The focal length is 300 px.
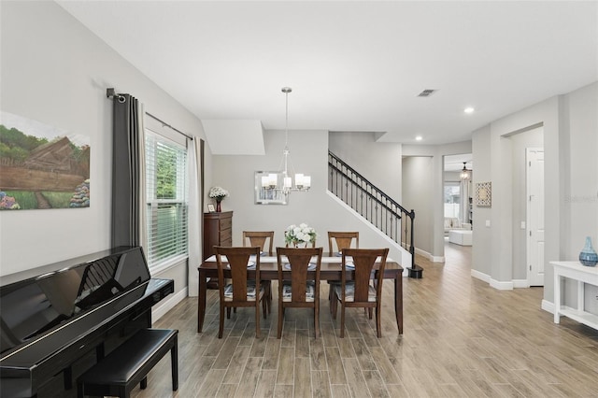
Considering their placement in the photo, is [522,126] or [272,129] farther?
[272,129]

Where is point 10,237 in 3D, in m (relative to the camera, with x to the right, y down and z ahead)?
(-1.80, 0.24, 1.90)

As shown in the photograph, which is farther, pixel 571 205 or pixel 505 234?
pixel 505 234

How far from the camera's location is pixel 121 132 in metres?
2.94

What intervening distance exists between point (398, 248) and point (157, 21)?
5.56 m

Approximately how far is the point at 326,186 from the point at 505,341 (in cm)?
384

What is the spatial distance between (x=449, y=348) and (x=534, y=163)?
406 cm

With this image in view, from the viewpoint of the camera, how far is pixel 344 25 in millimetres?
2475

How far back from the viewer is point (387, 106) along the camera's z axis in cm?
461

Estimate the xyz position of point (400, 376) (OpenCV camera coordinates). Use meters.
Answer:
(0.88, 1.54, 2.66)

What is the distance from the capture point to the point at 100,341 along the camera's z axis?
180 cm

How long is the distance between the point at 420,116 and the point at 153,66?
4.08 metres

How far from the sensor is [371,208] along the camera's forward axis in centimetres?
707

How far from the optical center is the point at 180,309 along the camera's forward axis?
4266mm

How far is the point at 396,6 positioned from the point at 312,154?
13.5ft

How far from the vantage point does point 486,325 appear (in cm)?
374

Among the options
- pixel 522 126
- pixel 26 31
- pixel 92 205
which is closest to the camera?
pixel 26 31

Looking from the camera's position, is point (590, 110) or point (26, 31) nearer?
point (26, 31)

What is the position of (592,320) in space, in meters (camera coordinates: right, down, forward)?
(3.31, 1.38, 3.44)

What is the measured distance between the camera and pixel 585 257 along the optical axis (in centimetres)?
360

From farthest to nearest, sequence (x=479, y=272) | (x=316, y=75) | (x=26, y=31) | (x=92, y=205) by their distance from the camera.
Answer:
1. (x=479, y=272)
2. (x=316, y=75)
3. (x=92, y=205)
4. (x=26, y=31)

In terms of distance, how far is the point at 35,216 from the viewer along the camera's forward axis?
6.81 ft

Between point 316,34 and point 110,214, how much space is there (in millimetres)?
2484
